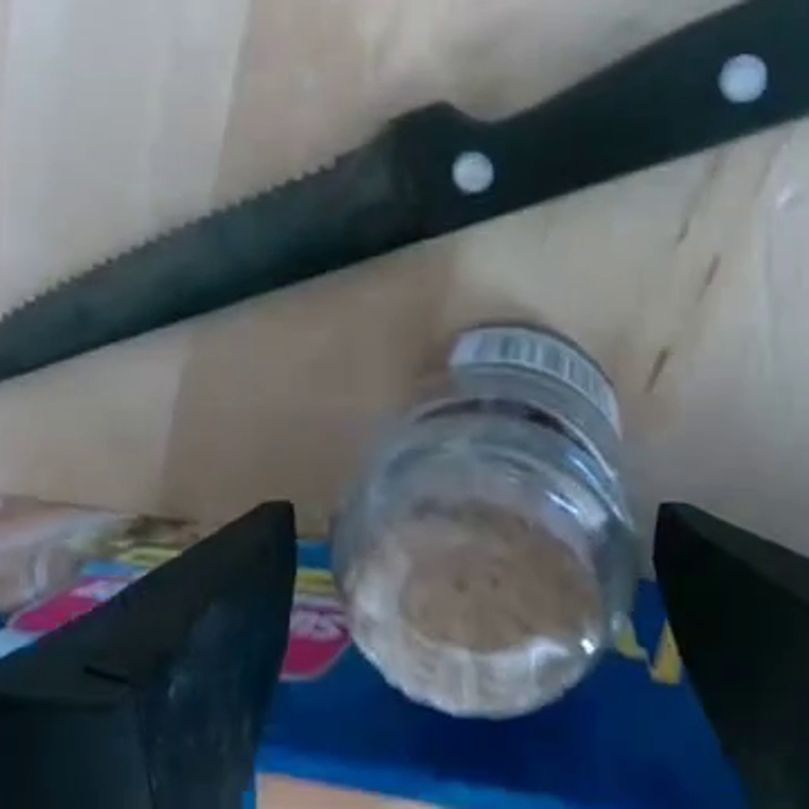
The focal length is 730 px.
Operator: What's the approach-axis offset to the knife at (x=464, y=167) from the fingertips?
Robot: 22mm
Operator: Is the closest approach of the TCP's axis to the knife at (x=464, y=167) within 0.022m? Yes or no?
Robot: No
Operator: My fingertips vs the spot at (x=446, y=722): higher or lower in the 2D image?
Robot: Higher
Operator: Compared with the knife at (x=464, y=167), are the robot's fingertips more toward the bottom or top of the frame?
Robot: Bottom
